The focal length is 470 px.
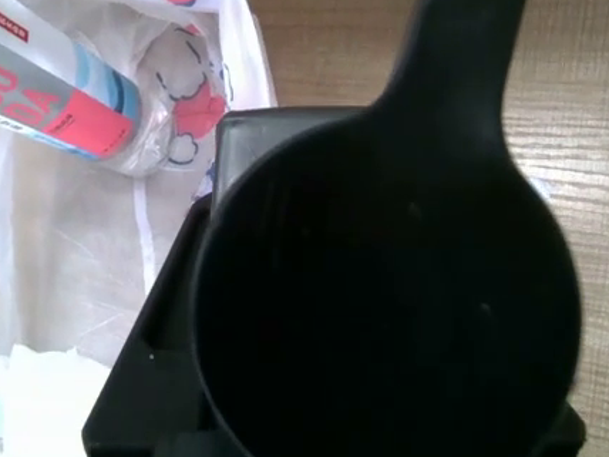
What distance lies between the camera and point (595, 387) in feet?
0.78

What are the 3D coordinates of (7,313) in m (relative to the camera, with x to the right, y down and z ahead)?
(-0.207, 0.060, 0.303)

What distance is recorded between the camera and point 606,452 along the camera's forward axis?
23.3cm

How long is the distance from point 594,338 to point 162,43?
0.31m

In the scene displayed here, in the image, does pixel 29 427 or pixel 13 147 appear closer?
pixel 29 427

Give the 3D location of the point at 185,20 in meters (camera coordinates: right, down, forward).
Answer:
(-0.073, -0.128, 0.280)

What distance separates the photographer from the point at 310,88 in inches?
11.31

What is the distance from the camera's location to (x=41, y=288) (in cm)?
32.0

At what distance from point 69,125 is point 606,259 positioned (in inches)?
10.89

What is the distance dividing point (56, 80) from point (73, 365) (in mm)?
137

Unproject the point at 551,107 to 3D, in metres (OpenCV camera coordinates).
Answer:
(0.128, -0.063, 0.257)

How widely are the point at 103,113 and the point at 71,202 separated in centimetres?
10.7

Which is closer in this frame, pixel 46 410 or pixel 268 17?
pixel 46 410

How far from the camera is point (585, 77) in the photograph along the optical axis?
0.838 ft

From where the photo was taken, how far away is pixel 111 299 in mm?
309

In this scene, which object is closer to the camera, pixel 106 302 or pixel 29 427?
pixel 29 427

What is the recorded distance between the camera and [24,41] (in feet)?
0.62

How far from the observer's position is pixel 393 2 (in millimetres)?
288

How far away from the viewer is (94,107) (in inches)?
9.19

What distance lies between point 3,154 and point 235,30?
19.2 cm

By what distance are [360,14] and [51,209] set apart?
24.7 cm
